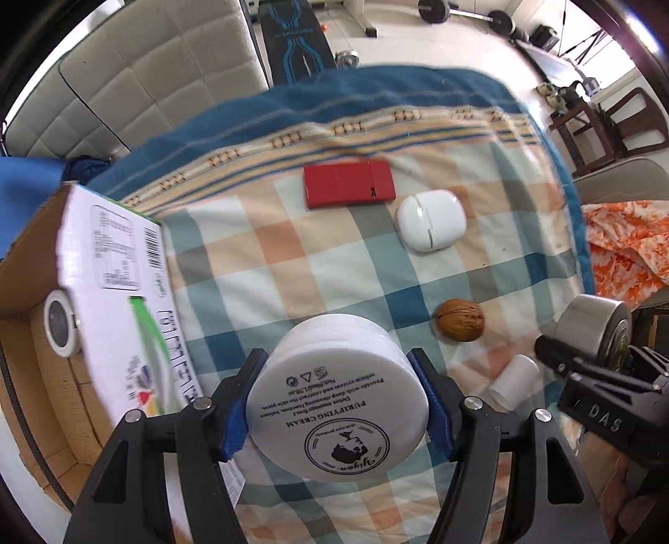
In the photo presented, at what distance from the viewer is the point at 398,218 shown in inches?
7.34

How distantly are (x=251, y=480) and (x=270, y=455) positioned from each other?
159 millimetres

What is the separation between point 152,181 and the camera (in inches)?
6.88

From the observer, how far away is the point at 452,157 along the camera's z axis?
0.588ft

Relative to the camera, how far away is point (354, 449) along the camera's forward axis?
78 mm

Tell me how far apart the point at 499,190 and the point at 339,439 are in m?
0.224

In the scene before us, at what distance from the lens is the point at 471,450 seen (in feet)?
0.166

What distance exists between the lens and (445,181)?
18.4cm

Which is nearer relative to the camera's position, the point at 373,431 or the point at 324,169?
the point at 373,431

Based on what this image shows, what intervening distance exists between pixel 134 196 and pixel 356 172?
8.03 inches

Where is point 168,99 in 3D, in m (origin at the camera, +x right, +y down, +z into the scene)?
(-0.384, -0.422, 0.376)

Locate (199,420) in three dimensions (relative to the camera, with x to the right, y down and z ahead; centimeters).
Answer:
(-4.2, 4.2, 6.2)

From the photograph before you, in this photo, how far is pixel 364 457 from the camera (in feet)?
0.257

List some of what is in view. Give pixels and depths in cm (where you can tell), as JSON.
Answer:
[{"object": "white cream jar", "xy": [335, 402], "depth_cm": 7.4}, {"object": "cardboard box", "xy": [113, 268]}, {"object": "small white cap", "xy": [512, 381], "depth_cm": 16.7}, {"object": "red flat case", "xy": [349, 184], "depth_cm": 18.3}, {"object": "padded headboard", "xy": [138, 80]}, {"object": "walnut", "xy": [460, 320], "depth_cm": 17.1}]

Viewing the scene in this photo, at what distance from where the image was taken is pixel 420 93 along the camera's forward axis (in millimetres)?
172

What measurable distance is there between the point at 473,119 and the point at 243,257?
233mm

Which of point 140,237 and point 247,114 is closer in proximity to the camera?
point 140,237

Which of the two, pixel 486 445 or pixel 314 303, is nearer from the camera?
pixel 486 445
